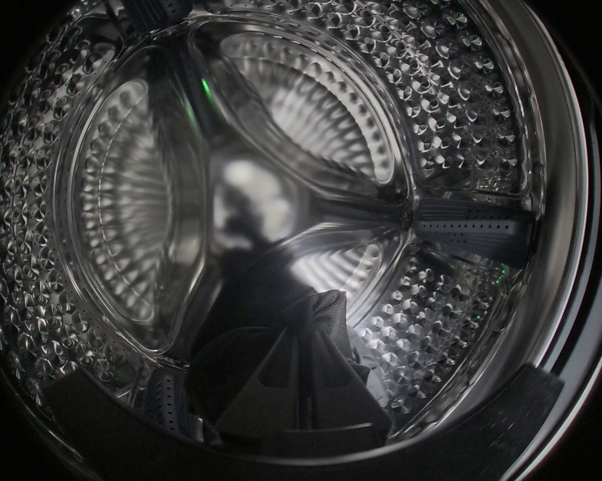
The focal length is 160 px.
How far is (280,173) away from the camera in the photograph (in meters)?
0.136

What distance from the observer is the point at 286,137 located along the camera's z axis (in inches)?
5.36

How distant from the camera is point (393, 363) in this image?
0.174 m

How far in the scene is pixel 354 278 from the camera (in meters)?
0.258

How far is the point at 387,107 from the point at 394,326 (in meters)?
0.342

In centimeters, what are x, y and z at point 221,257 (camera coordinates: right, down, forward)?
(-6.9, 1.5, 13.3)

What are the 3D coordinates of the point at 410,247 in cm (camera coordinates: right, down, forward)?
(19.1, 1.3, 25.2)

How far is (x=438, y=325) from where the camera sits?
0.162 m

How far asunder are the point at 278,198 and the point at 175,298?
14.8cm

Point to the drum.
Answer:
(470, 125)

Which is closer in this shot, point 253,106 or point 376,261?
point 253,106

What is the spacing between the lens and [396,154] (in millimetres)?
225

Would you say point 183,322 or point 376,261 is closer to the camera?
point 183,322

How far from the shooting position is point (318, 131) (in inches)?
6.31

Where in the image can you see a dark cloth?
[329, 300]

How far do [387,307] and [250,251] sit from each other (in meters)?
0.238

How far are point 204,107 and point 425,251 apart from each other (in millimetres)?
338

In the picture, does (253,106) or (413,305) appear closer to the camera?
(253,106)

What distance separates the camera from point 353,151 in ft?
0.624
